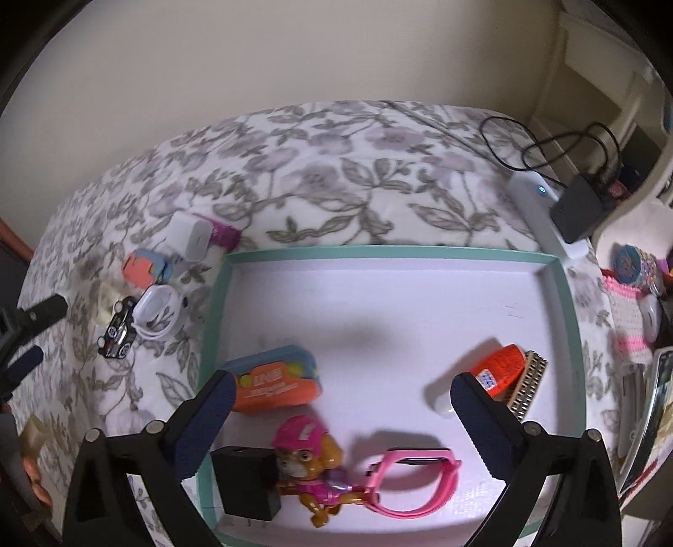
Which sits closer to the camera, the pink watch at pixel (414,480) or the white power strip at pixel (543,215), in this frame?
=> The pink watch.
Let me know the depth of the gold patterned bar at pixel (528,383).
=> About 14.6 cm.
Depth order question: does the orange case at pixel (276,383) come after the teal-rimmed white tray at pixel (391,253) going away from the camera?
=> Nope.
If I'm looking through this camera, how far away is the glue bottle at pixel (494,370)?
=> About 15.0 cm.
